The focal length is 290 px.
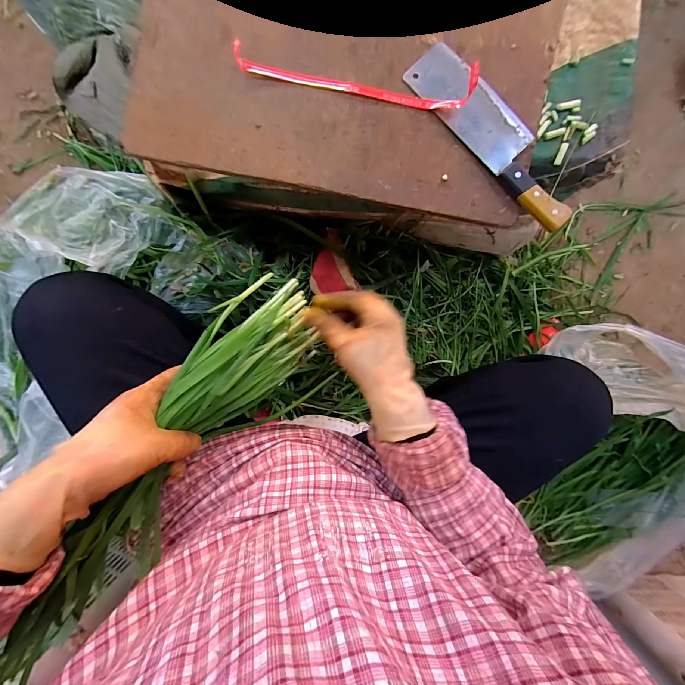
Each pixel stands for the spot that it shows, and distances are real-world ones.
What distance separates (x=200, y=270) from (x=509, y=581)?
21.28 inches

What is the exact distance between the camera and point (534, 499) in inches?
25.33

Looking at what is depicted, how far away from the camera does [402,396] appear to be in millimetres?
293

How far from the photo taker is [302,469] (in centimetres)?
30.2

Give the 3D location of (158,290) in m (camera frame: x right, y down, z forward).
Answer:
(-0.296, -0.085, 0.469)

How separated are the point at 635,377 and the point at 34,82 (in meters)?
1.533

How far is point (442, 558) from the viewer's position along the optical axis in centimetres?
22.8

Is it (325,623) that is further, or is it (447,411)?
(447,411)

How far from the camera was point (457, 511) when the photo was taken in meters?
0.282

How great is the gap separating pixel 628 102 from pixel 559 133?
91 millimetres

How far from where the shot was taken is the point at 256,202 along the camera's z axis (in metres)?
0.500

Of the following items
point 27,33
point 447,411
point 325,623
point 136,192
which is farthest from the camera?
point 27,33

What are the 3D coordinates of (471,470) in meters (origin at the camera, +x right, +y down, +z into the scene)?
(0.136, 0.135, 0.306)

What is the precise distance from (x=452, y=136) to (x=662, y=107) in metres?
0.804

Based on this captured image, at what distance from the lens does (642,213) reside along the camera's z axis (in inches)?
29.52

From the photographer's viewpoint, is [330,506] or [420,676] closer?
[420,676]

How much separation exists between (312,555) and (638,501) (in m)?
0.760

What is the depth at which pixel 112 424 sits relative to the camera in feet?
0.821

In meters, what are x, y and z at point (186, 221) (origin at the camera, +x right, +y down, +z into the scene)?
(-0.246, -0.190, 0.457)

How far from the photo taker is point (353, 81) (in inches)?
14.48

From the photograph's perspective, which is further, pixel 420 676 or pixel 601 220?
pixel 601 220

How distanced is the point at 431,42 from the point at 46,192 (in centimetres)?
58.9

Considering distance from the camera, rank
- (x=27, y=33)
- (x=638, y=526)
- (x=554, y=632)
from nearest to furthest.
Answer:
(x=554, y=632)
(x=638, y=526)
(x=27, y=33)
